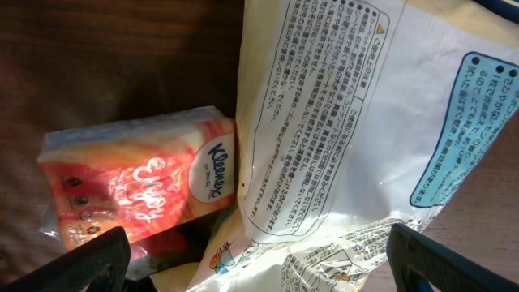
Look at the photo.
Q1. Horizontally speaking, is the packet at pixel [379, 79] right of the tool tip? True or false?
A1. true

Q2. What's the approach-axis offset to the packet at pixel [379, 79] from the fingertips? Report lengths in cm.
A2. 1.8 centimeters from the fingertips.

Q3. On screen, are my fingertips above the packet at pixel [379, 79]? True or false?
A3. False.

